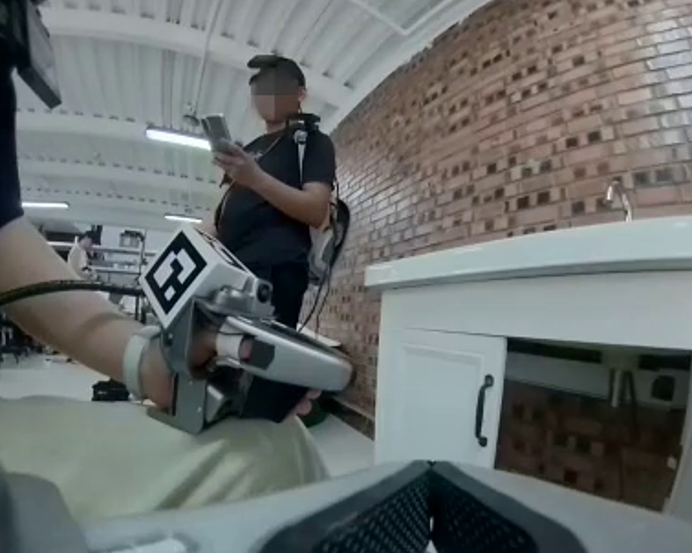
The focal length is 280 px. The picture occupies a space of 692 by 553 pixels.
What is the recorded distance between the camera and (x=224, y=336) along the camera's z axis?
0.702 ft

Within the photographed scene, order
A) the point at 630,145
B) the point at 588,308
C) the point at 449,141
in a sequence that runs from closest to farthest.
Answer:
the point at 588,308 → the point at 630,145 → the point at 449,141

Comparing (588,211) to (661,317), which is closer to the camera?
(661,317)

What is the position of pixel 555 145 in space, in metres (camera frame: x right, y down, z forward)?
(0.670, -0.484, 0.737)

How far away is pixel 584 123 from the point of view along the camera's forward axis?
646mm

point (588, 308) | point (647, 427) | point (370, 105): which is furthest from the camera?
point (370, 105)

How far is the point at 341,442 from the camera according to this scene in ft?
4.491

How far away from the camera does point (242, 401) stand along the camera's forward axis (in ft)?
0.783

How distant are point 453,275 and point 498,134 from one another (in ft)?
2.917

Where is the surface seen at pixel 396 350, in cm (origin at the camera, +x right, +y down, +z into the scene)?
(10.8, 16.6, 60.0)

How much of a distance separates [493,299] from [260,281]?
0.337m

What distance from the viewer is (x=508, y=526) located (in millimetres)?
43

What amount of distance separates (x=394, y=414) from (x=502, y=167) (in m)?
0.952

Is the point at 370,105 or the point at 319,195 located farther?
the point at 370,105

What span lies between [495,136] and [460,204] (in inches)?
12.56

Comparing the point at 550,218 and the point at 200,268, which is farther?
the point at 550,218

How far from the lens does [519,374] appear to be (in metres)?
0.701

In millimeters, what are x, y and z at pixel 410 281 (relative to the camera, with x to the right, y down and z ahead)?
(126, 8, 539)

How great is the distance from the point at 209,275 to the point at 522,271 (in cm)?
36.4

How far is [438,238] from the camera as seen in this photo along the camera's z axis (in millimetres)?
1173

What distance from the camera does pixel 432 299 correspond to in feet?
1.710

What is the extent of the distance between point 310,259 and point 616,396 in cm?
102.1

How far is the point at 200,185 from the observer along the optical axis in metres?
4.768
